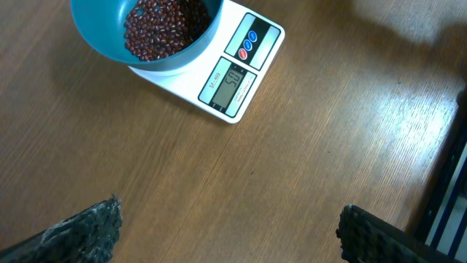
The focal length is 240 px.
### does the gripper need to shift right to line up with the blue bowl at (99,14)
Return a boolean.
False

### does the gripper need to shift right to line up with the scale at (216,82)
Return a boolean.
False

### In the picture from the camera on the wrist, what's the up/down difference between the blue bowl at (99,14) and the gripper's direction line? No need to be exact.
Up: 0.07 m

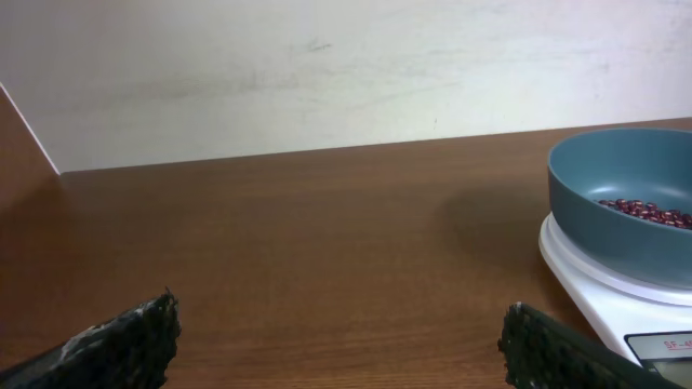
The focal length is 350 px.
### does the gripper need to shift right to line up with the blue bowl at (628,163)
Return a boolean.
True

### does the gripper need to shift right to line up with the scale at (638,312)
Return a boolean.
True

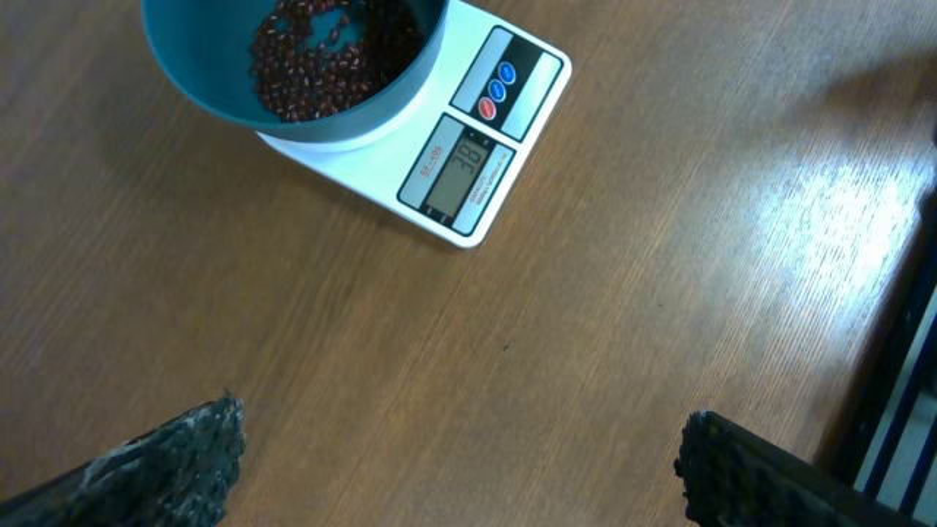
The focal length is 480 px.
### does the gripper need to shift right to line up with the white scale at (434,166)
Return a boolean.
False

